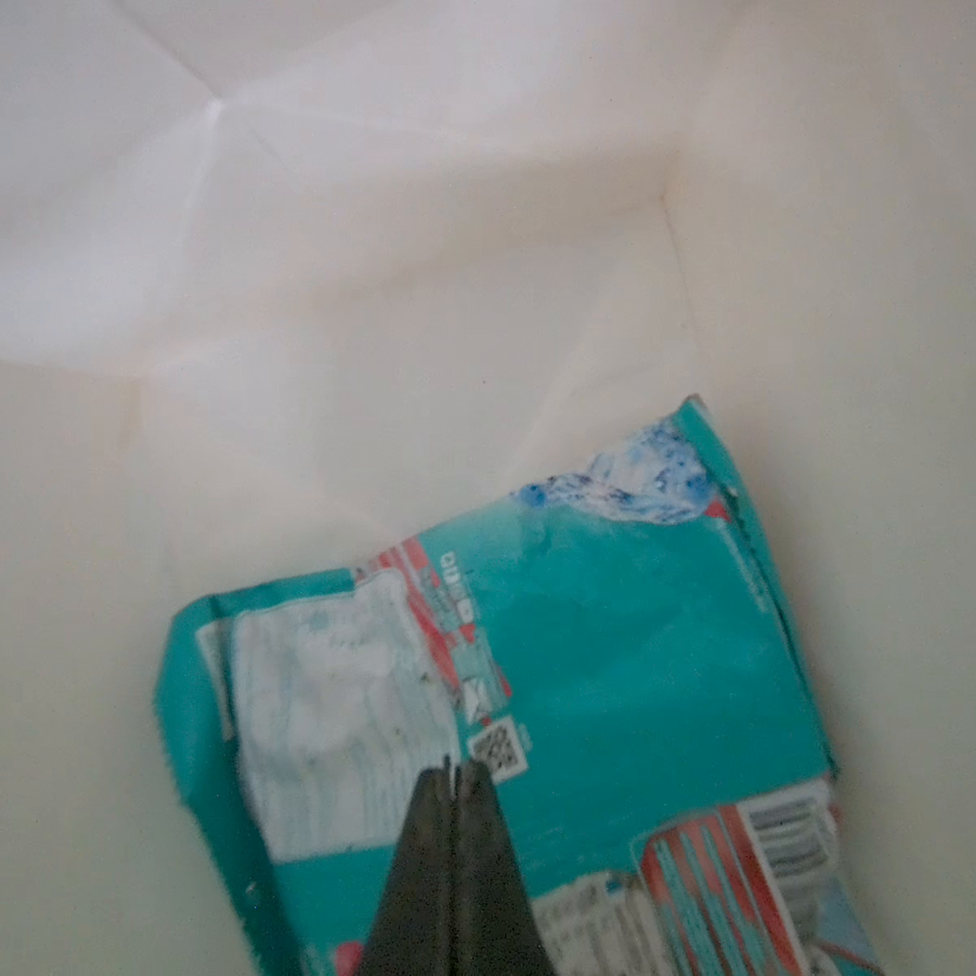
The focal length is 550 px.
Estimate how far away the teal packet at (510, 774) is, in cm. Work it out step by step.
Physical size ≈ 13.8 cm
Edge pixels: (220, 871), (804, 677)
Apparent size = √((804 - 220)² + (871 - 677)²) = 615 px
Distance = focal length · physical size / apparent size = 550 · 13.8 / 615 = 12.3 cm
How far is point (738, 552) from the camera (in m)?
0.115
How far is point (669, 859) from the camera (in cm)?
11.9
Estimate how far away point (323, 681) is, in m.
0.131
